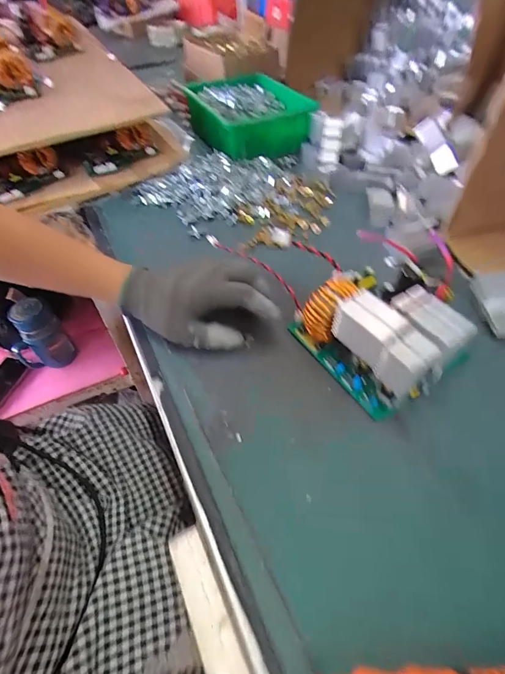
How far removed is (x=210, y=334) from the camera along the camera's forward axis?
336 millimetres

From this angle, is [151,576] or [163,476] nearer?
[151,576]

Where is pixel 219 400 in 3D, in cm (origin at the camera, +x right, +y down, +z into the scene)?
(-3.0, 5.8, 31.9)

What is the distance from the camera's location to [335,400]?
308 mm

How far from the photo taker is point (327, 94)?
2.562ft

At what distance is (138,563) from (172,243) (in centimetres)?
38.0

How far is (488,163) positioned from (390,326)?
0.259 metres

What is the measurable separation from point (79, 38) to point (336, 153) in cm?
68.5

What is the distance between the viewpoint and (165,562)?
15.00 inches

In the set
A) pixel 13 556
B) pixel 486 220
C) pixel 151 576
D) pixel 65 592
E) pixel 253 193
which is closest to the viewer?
pixel 13 556

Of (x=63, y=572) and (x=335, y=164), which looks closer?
(x=63, y=572)

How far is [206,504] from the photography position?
0.861 ft

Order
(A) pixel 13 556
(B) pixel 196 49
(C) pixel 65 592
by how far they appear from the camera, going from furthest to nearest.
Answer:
(B) pixel 196 49
(C) pixel 65 592
(A) pixel 13 556

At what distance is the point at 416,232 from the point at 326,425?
28.5cm

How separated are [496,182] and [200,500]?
0.466 metres

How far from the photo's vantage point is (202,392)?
1.056 feet

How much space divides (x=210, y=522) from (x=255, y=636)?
7.2 cm

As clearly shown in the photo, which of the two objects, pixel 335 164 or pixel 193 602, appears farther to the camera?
pixel 335 164

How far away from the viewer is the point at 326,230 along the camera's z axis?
1.566 ft

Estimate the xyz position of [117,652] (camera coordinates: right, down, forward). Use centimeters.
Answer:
(-12.7, 29.6, 33.1)

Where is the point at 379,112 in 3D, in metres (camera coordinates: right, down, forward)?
(0.214, -0.376, 0.591)

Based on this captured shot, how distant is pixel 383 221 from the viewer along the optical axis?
18.29 inches

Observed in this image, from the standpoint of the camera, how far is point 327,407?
0.304 m
